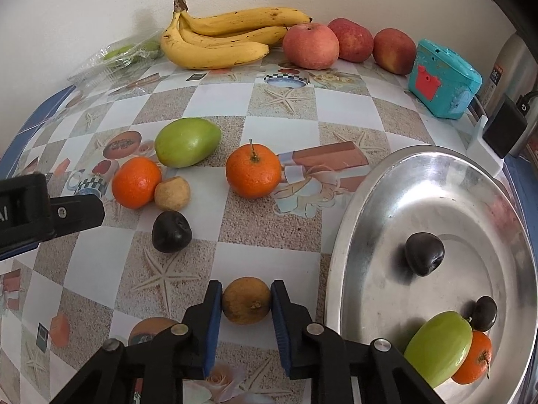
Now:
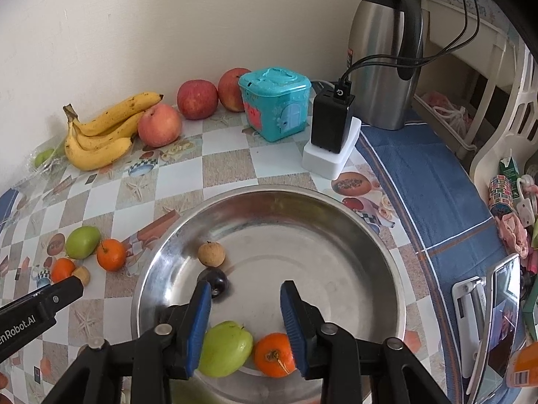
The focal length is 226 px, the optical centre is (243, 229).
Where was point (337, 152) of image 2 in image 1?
[501, 157]
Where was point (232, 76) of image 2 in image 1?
[395, 34]
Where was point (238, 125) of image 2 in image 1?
[396, 84]
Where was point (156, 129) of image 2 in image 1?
[318, 44]
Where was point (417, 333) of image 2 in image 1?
out of view
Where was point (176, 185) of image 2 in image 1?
[346, 114]
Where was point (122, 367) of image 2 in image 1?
on the gripper
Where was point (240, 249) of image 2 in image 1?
[437, 221]
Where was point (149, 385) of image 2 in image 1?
on the gripper
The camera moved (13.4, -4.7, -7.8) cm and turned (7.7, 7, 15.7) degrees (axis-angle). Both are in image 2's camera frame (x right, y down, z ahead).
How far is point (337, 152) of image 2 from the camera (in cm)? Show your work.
Same point in image 1: (501, 157)
Lens distortion: too large to triangulate
Depth by eye ≈ 23.3 cm
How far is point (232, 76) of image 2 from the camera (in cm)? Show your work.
Same point in image 1: (395, 34)
Lens distortion: too large to triangulate
Depth by eye ≈ 31.4 cm
